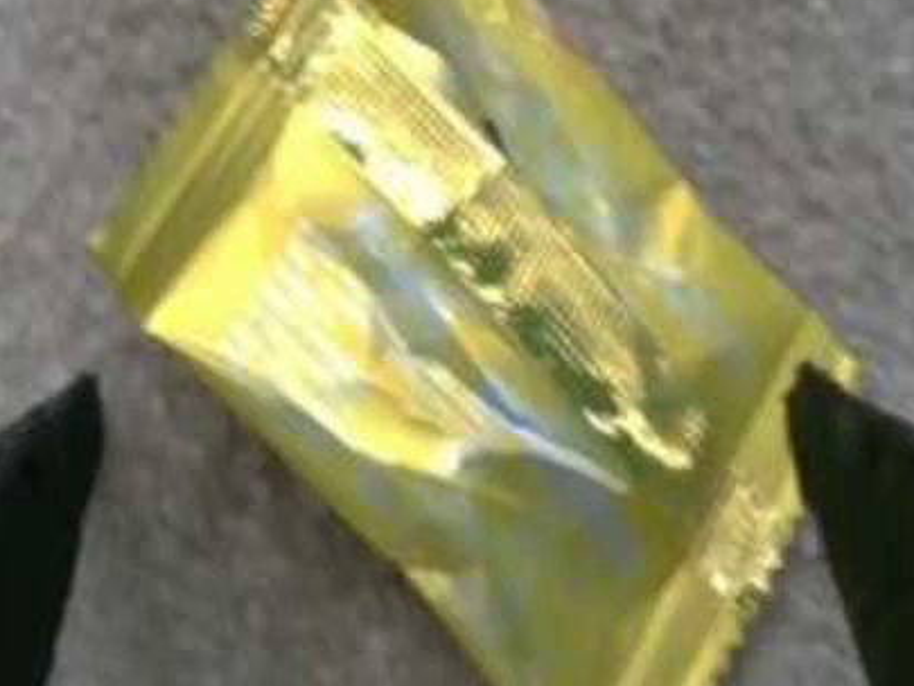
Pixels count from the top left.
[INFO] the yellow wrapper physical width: 5.0 centimetres
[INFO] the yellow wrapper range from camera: 11.9 centimetres
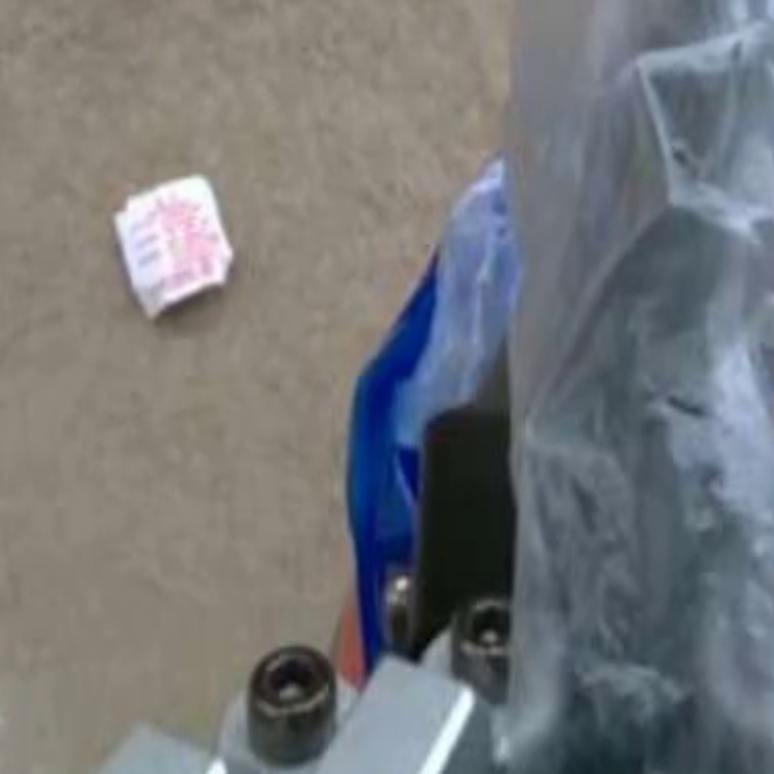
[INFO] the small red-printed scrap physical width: 4.8 centimetres
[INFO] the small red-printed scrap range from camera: 46.5 centimetres
